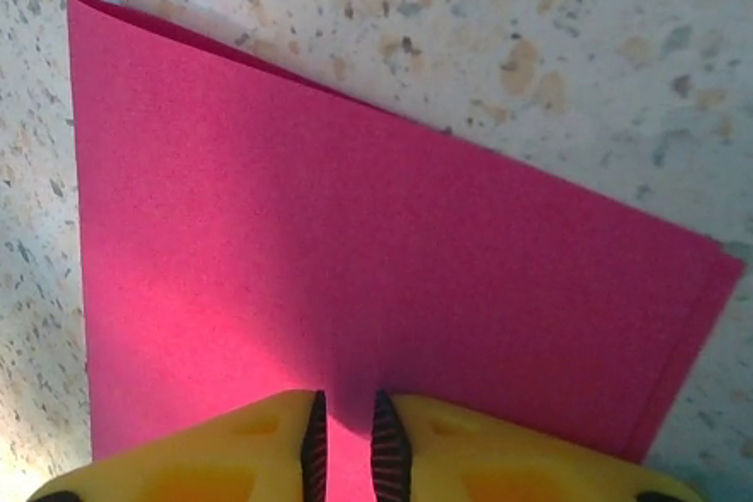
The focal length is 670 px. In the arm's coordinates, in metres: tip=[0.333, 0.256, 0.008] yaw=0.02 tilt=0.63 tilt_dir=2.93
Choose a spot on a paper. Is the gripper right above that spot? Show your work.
Paper: pixel (361, 251)
Going straight down, the gripper lands at: (367, 411)
Offset right in the image ≈ 0.000 m
Offset up in the image ≈ 0.026 m
Image right, in the arm's axes = (cos(yaw), sin(yaw)) = (cos(0.02), sin(0.02)) = (1.000, 0.020)
Image up, in the arm's axes = (-sin(yaw), cos(yaw)) = (-0.020, 1.000)
Move = offset right * image right + offset up * image up = 0.000 * (1.000, 0.020) + 0.026 * (-0.020, 1.000) = (-0.001, 0.026) m
Goal = tip + move = (0.333, 0.256) + (-0.001, 0.026) = (0.332, 0.282) m
Length of the move = sqrt((-0.001)^2 + 0.026^2) = 0.026 m
Lined up (within 0.02 m)? 0.026 >= 0.02, so no
